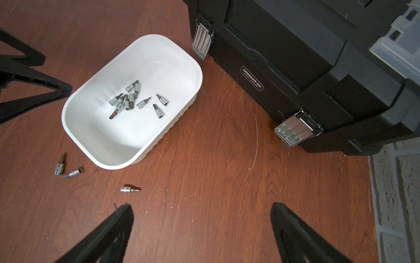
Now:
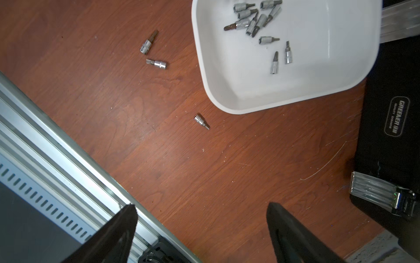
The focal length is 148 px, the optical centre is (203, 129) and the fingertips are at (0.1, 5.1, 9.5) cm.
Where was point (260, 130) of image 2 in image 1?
[183, 158]
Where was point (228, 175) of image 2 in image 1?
[183, 217]
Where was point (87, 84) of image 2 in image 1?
[20, 233]
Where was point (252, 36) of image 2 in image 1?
[131, 108]
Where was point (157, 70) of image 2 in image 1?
[76, 177]
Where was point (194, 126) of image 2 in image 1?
[127, 197]
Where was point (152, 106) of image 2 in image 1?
[83, 209]
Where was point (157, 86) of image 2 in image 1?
[81, 190]
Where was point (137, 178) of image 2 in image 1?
out of view
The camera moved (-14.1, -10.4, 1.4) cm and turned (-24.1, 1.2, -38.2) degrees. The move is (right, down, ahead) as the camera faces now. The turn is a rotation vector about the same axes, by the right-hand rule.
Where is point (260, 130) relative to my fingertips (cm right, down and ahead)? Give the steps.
In image 1: (183, 158)
Lens distortion: small
With the camera's turn undone = (183, 158) rotated by (24.1, -1.2, 38.2) degrees = (186, 79)
Parallax in x = 186 - 260 = -74 px
Pixels from centre = 186 - 203 = -17 px
Depth = (focal length * move right - pixels from centre * move ahead) / parallax = (148 * (-14.1) - (-17) * 1.4) / (-74) = (-2086.8 - (-23.8)) / (-74) = -2063 / (-74) = 27.9 cm
Right of the camera ≈ 10.9 cm
Down from the camera ≈ 0.3 cm
From the fingertips = (right, down, depth) - fingertips = (10.9, 0.3, 27.9) - (0.1, 5.1, 9.5) = (10.8, -4.8, 18.4) cm
Would closing now pinch that exact spot? no
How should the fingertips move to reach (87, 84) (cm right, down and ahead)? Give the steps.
In image 1: (20, 233)
Lens distortion: small
With the camera's turn undone = (20, 233) rotated by (24.1, -1.2, 38.2) degrees = (11, 35)
Parallax in x = 11 - 87 = -76 px
Pixels from centre = 11 - 203 = -192 px
Depth = (focal length * move right - pixels from centre * move ahead) / parallax = (148 * (-14.1) - (-192) * 1.4) / (-76) = (-2086.8 - (-268.8)) / (-76) = -1818 / (-76) = 23.9 cm
Right of the camera ≈ -18.7 cm
Down from the camera ≈ -6.7 cm
From the fingertips = (right, down, depth) - fingertips = (-18.7, -6.7, 23.9) - (0.1, 5.1, 9.5) = (-18.8, -11.8, 14.4) cm
Would closing now pinch that exact spot? no
